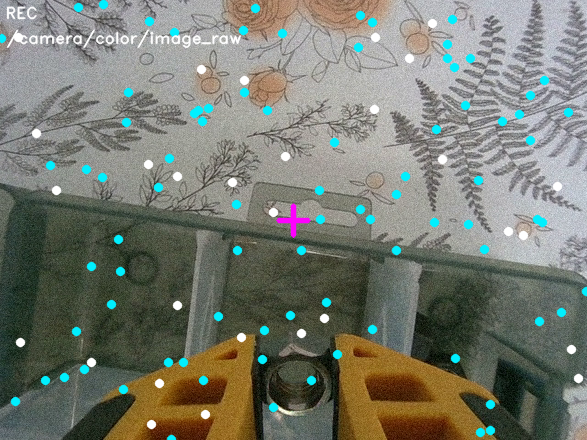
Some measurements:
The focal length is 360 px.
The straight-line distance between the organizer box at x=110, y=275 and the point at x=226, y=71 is 10.9 centimeters.
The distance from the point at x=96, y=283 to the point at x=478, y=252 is 17.8 centimeters.
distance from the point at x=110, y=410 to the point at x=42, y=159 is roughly 15.0 centimeters
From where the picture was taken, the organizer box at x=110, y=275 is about 16.6 centimeters away.
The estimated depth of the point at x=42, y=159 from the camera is 16.7 centimeters.
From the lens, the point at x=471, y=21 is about 16.7 centimeters away.
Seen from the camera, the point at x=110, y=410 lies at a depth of 5.9 centimeters.
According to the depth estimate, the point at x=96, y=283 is 16.6 centimeters from the camera.
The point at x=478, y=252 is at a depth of 16.8 centimeters.
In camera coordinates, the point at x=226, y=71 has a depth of 16.7 centimeters.
